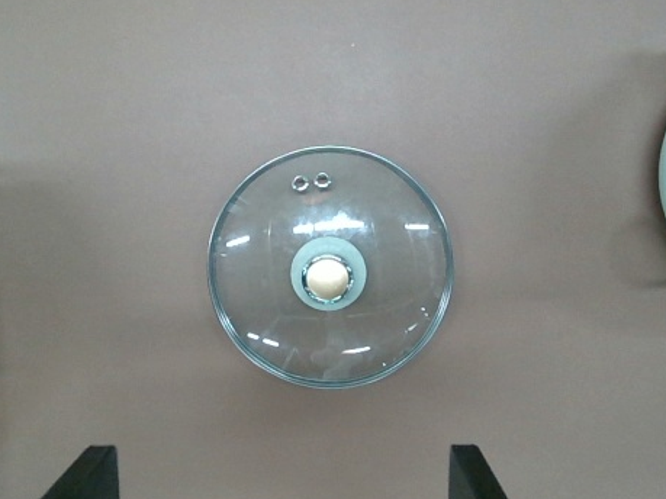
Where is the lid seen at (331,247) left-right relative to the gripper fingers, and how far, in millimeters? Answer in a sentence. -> I need to move sideways to line up with the lid seen at (331,247), and the move is 19mm to the right.
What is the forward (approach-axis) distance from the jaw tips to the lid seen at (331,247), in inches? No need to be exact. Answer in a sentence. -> Projected onto the approach axis, the distance from the fingertips to the lid seen at (331,247) comes to 14in.
